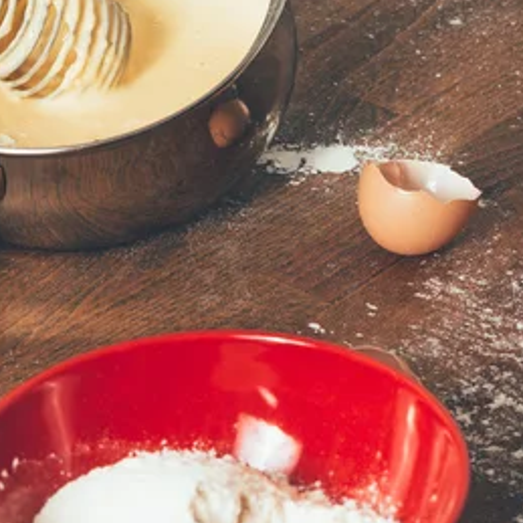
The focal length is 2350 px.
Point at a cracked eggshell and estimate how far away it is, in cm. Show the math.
Pixel: (414, 204)
Opposite edges: (358, 202), (475, 206)
Size in pixels = √((475 - 358)² + (206 - 202)²) = 117 px
Actual size ≈ 5.0 cm
Depth = focal length × actual size / size in pixels = 2350 × 5.0 / 117 = 100.4 cm
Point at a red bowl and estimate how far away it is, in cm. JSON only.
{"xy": [208, 412], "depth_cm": 88.4}
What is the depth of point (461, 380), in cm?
94.9
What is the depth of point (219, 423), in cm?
88.4
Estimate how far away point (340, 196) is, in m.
1.046
